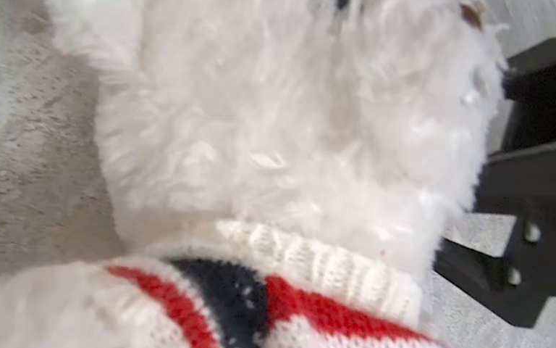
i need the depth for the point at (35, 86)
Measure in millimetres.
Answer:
162 mm
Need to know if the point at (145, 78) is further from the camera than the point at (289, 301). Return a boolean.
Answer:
True
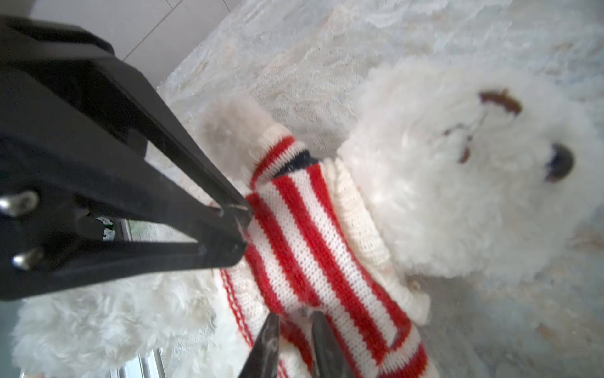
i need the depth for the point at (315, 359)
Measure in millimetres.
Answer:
87 mm
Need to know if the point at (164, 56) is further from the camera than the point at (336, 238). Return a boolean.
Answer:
True
